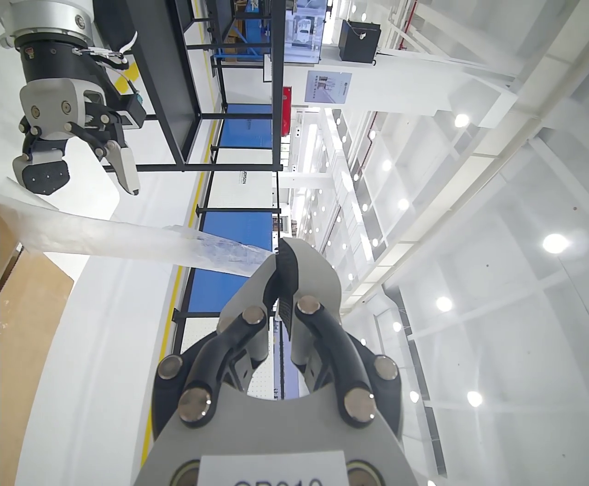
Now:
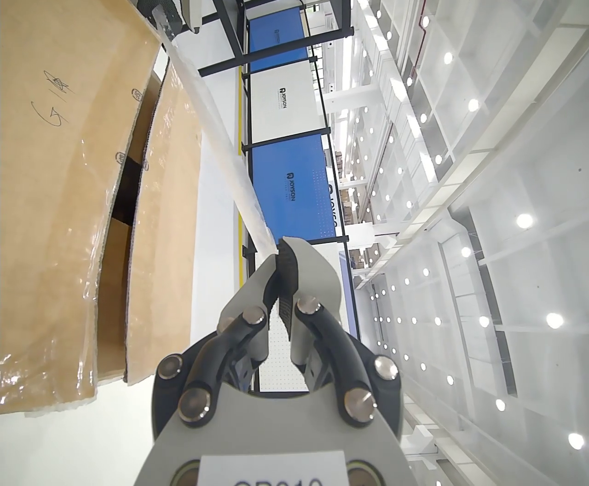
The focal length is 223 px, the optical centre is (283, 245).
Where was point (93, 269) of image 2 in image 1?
out of view
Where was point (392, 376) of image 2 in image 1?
on the gripper
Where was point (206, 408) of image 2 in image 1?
on the gripper
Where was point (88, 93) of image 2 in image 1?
out of view
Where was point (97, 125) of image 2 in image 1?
out of view
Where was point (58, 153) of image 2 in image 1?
out of view
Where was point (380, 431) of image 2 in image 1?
on the gripper
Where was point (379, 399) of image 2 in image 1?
on the gripper
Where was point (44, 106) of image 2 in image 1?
out of view
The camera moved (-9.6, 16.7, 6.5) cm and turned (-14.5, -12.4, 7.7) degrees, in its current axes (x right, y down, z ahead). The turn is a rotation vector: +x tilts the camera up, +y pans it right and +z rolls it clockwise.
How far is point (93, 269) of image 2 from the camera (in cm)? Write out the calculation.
Match in image 1: out of view, so can't triangulate
Depth by eye ≈ 13.9 cm
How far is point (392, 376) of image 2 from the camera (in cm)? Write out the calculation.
Match in image 1: it moves with the camera, so can't triangulate
Depth by eye ≈ 6.9 cm
